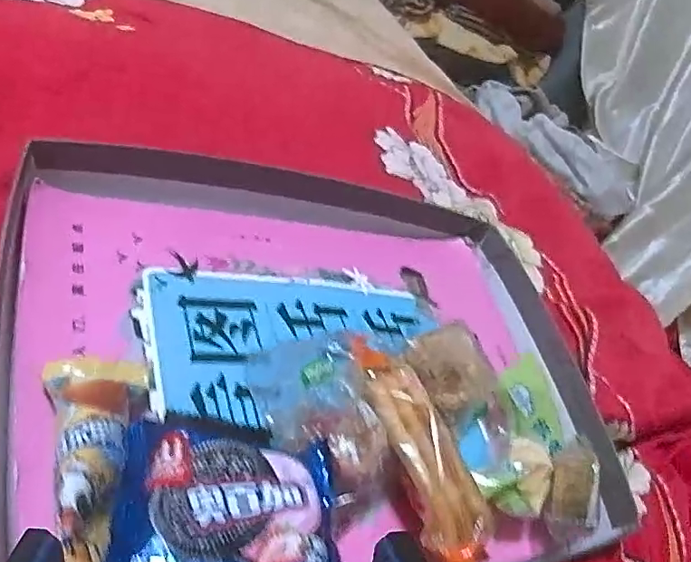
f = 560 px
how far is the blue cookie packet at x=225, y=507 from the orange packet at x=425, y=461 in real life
8.9 cm
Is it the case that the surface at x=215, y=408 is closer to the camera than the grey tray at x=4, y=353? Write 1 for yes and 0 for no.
0
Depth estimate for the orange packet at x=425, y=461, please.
20.5 cm
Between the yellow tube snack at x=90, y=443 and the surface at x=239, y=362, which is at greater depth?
the surface at x=239, y=362
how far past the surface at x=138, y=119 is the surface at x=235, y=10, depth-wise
31.0 cm
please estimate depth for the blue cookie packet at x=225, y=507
14.4 cm
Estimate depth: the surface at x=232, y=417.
21.6 cm
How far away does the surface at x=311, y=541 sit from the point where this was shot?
14.3 cm
